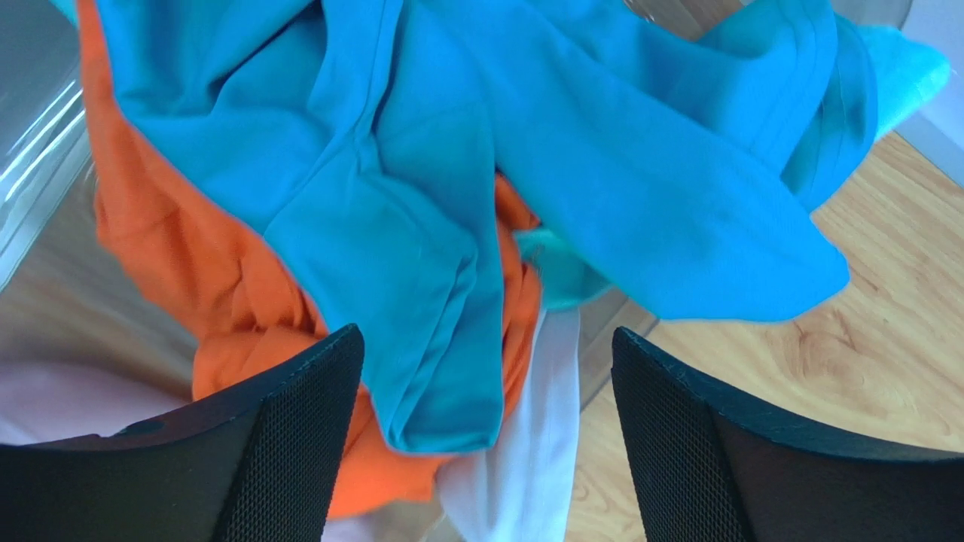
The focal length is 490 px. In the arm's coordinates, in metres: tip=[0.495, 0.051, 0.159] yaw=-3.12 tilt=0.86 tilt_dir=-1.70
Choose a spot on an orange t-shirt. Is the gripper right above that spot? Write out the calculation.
Orange t-shirt: at (205, 269)
Spot straight below the gripper: (466, 319)
Offset right in the image ≈ -0.119 m
Offset up in the image ≈ 0.018 m
Image right, in the arm's axes = (cos(yaw), sin(yaw)) = (cos(-3.12), sin(-3.12)) = (-1.000, -0.022)
Image up, in the arm's axes = (-sin(yaw), cos(yaw)) = (0.022, -1.000)
Move = offset right × image right + offset up × image up = -0.119 × (-1.000, -0.022) + 0.018 × (0.022, -1.000) = (0.119, -0.015) m
Target = tip + move = (0.495, 0.051) + (0.119, -0.015) = (0.614, 0.036) m
Distance to move = √(0.119² + (-0.015)²) = 0.120 m
Lined up (within 0.02 m)? 0.120 ≥ 0.02, so no
